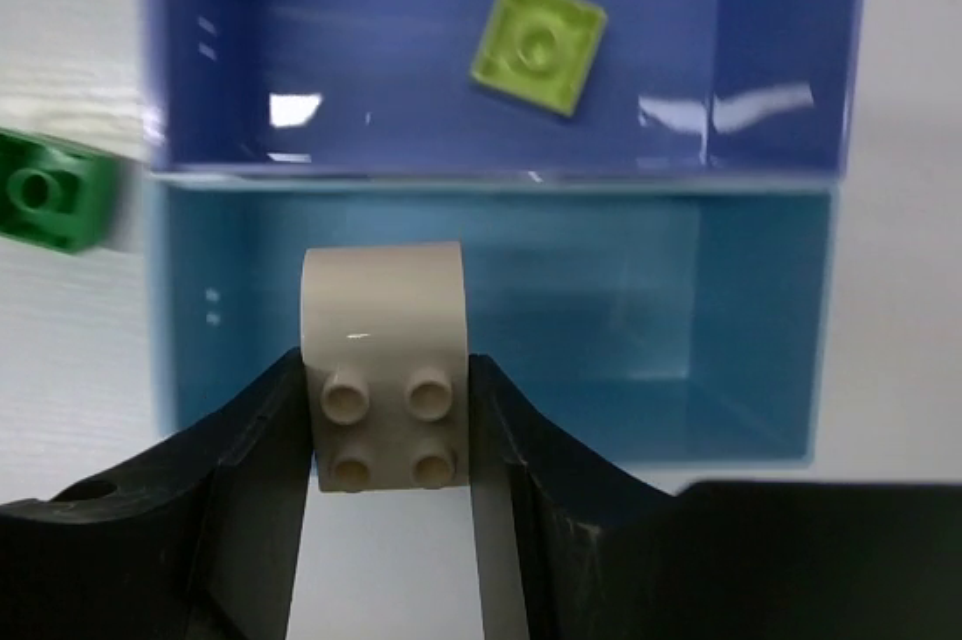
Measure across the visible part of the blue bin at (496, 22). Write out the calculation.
Real span: about 16.5 cm
Endpoints: (147, 22), (857, 22)
Span in pixels = 857 - 147 = 710 px
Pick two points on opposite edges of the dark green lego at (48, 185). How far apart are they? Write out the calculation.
Real span: about 3.4 cm
Endpoints: (37, 243), (58, 138)
Span in pixels = sqrt((58 - 37)^2 + (243 - 138)^2) = 107 px
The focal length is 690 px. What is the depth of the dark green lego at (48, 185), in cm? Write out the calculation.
Distance from the camera = focal length * real span / span in pixels = 690 * 3.4 / 107 = 21.9 cm
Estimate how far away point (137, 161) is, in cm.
22.5
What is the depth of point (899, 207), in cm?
24.3
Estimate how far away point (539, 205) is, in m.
0.230
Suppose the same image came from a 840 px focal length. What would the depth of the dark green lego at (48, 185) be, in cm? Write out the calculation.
Distance from the camera = focal length * real span / span in pixels = 840 * 3.4 / 107 = 26.7 cm
